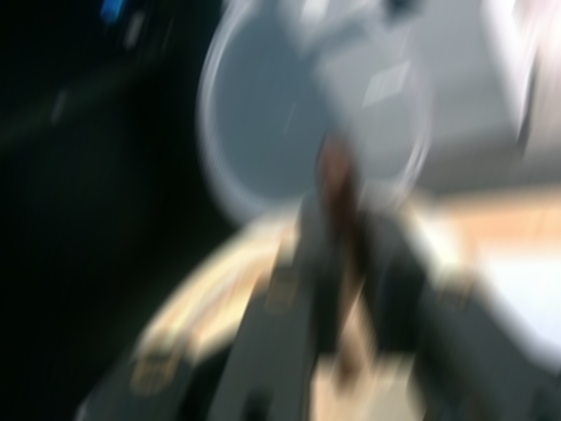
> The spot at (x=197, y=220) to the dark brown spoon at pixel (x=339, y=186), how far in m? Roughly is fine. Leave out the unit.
1.4
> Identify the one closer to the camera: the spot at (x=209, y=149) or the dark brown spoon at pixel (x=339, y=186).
dark brown spoon at pixel (x=339, y=186)
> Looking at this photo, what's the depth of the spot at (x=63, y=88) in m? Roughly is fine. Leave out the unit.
1.1
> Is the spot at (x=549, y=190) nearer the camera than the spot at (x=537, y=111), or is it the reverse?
spot at (x=549, y=190)
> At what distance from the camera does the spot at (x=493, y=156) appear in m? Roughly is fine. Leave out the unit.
1.6
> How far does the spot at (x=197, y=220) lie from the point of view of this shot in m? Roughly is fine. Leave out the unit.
1.4
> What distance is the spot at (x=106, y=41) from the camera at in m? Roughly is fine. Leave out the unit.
1.2
